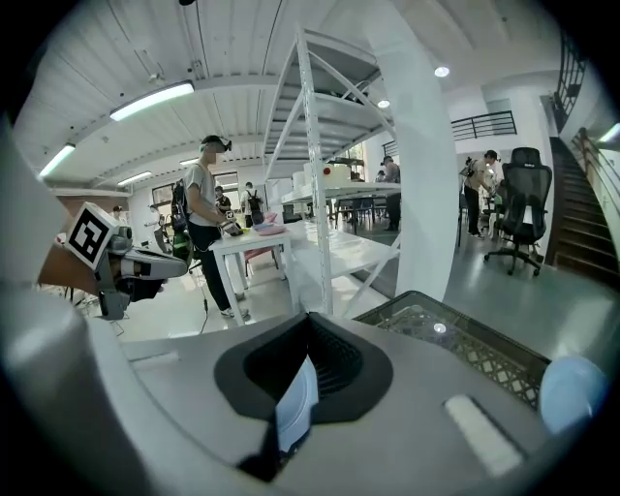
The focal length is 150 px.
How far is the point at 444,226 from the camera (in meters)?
0.489

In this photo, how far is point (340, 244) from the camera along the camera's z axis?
43.76 inches

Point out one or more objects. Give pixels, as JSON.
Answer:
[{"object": "small blue plate", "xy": [571, 387]}]

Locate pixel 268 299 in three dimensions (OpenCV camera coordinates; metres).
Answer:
(-0.462, 0.629, 1.509)

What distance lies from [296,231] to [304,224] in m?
0.474

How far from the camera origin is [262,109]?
2.116 m

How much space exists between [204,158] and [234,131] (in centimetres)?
266.8

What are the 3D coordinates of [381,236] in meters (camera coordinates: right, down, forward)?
(1.277, -0.102, 2.517)

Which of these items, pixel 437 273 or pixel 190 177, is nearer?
pixel 437 273

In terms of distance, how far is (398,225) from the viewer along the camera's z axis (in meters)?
2.791

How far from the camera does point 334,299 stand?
44.77 inches

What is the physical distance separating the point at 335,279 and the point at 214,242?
1.154 m

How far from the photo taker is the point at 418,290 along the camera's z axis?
2.103ft

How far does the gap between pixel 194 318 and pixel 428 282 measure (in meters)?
2.040

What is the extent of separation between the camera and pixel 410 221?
2.070 ft

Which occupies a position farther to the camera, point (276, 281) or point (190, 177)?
point (276, 281)

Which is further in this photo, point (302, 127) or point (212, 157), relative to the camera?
point (212, 157)

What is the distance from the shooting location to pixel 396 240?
77.0cm
